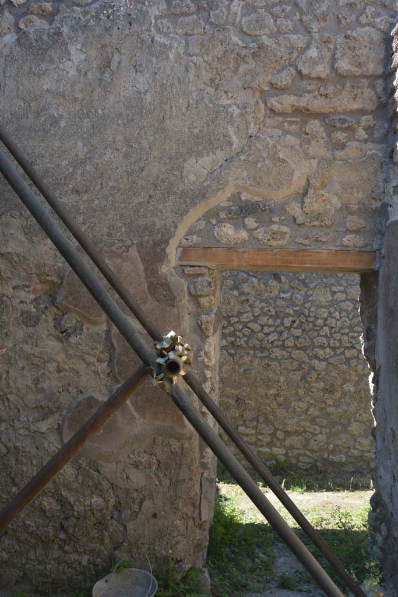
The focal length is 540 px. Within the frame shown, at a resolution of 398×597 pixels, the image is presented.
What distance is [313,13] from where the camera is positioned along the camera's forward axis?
3.11m

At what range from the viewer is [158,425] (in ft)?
10.2

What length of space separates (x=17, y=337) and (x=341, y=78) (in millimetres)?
2414

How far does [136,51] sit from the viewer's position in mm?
3178

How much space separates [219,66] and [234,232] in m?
0.96

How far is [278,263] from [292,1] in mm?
1508

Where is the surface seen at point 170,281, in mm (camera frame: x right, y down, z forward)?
(-166, -100, 3148)

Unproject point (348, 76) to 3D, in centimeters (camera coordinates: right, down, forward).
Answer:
(85, -127, 310)

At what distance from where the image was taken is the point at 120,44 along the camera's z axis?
3.19m

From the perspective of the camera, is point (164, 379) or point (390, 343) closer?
point (164, 379)

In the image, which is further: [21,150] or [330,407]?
[330,407]

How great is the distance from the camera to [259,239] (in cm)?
313

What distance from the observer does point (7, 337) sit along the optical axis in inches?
126

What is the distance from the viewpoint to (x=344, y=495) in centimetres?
528

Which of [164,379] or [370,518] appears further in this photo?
[370,518]

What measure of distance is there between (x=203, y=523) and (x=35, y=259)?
6.02 ft

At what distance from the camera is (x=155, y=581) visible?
2982 millimetres

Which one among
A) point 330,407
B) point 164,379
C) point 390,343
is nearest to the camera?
point 164,379

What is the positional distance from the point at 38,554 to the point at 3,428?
756 millimetres

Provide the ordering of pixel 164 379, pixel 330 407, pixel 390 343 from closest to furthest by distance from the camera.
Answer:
1. pixel 164 379
2. pixel 390 343
3. pixel 330 407

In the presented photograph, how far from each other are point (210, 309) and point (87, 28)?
181 centimetres

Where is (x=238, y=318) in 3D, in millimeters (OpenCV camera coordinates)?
(447, 220, 6113)

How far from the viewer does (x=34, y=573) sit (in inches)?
124
